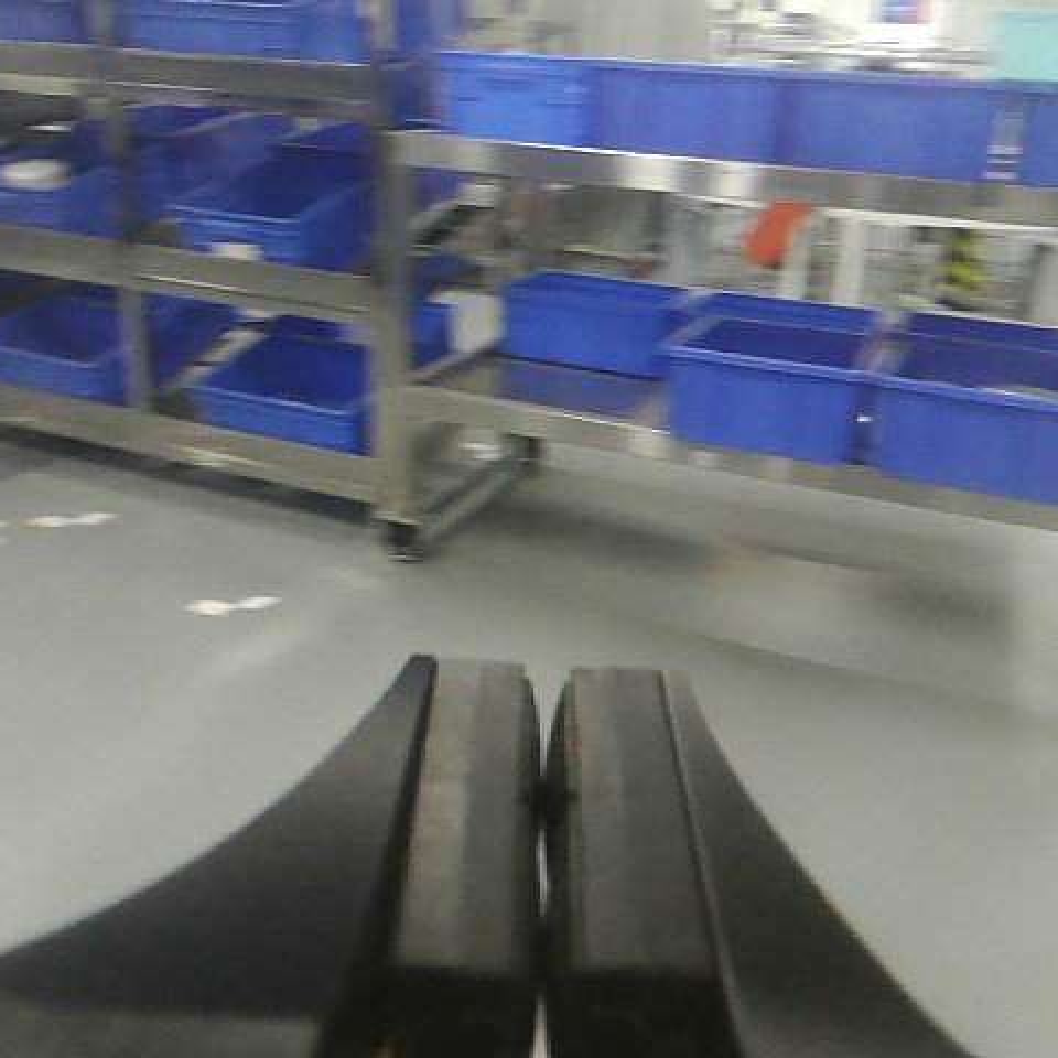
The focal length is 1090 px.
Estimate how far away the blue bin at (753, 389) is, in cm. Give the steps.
Real size ≈ 34.2 cm
Edges: (671, 386), (865, 394)
Size in pixels = sqrt((865 - 671)^2 + (394 - 386)^2) = 194 px
Depth = focal length * real size / size in pixels = 1090 * 34.2 / 194 = 192.2 cm
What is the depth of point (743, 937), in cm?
7.2
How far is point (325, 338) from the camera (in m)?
2.885
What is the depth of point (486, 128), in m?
1.880
